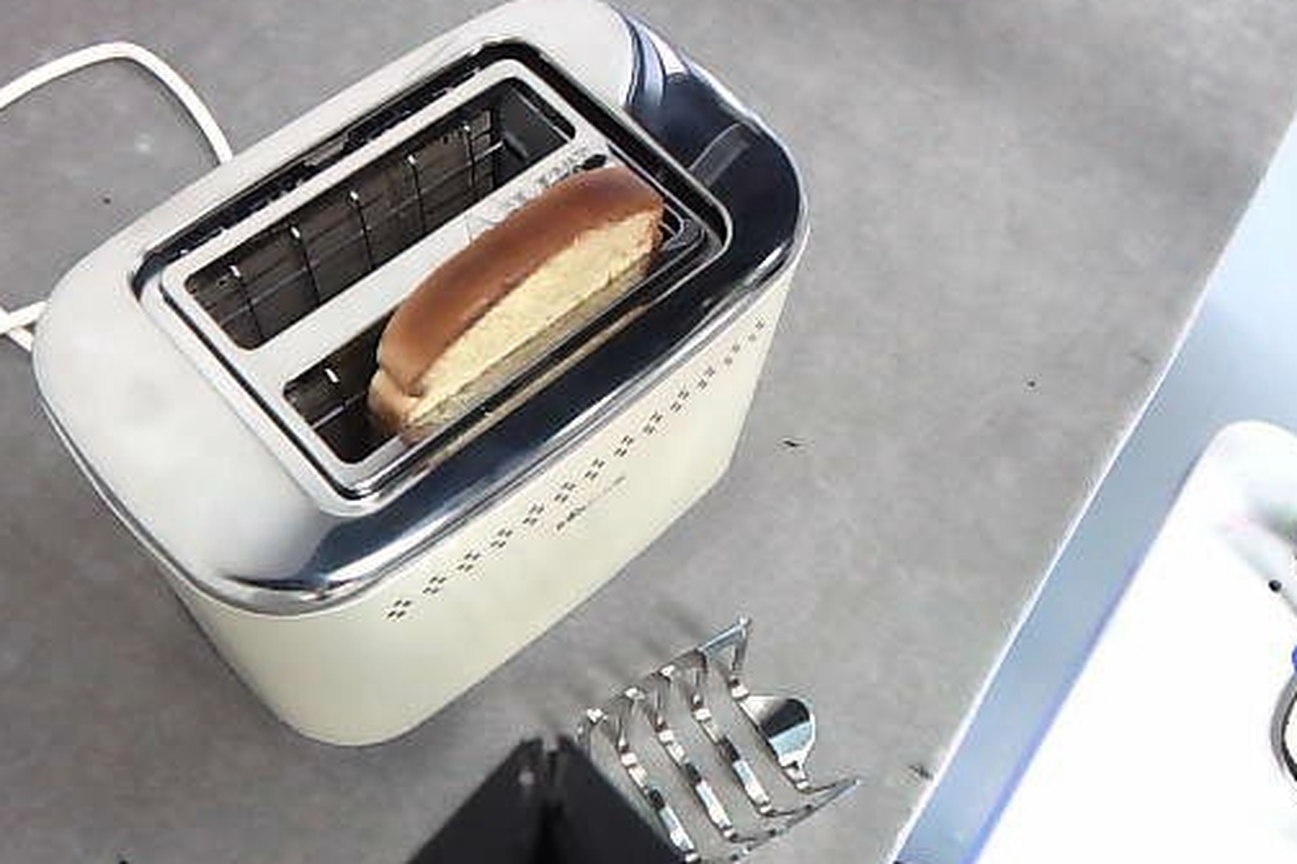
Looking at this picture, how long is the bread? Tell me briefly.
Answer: 11 cm.
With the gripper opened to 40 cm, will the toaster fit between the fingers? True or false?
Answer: true
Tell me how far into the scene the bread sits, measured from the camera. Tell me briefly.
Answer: It's roughly 35 cm from the lens.
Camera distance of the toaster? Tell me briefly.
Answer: Roughly 33 cm from the viewpoint.
